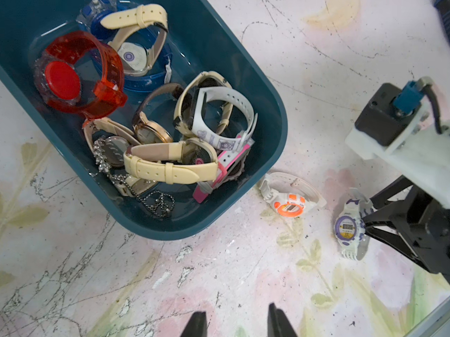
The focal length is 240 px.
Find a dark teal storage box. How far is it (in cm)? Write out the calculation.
Pixel: (5, 16)
Endpoints: (44, 134), (207, 2)
Size in the image = √((207 - 44)² + (134 - 2)²) = 210 px
Real size ≈ 16.4 cm
Distance from the camera = focal length × real size / size in the image = 240 × 16.4 / 210 = 18.7 cm
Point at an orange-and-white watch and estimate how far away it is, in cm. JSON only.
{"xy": [293, 203], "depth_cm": 23.5}
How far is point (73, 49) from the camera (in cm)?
20.6
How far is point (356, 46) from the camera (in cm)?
34.2
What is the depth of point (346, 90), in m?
0.322
